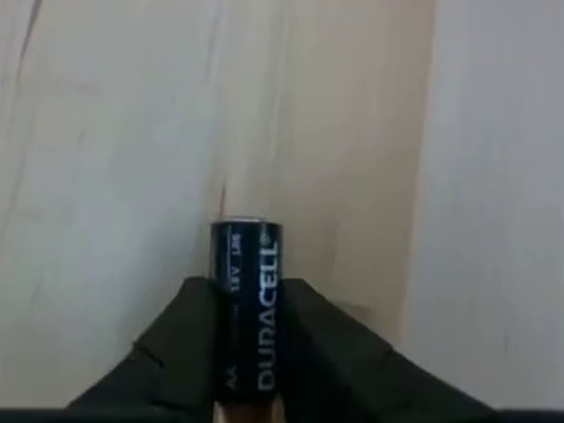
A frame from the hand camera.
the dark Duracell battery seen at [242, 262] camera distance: 4 inches.
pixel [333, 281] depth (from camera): 5 inches.
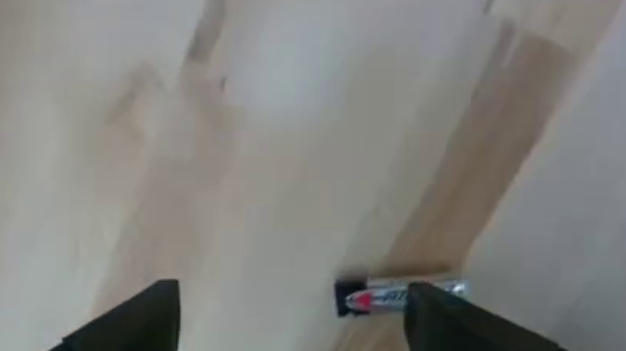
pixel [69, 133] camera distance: 8 inches.
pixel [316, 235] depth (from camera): 8 inches.
